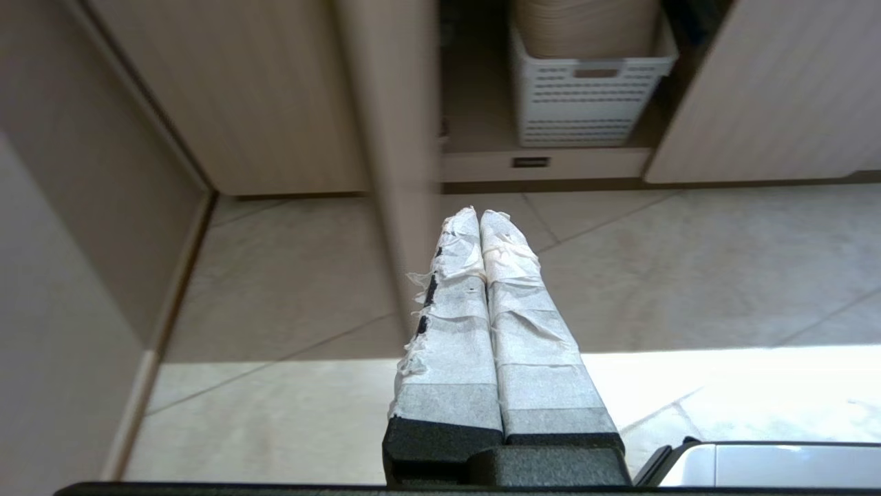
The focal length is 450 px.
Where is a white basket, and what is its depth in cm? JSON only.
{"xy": [579, 97], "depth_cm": 78.8}
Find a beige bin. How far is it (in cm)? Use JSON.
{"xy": [570, 28], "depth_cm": 69.9}
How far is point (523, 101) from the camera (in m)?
0.805
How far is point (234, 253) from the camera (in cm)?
86.5
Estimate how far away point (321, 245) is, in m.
0.870
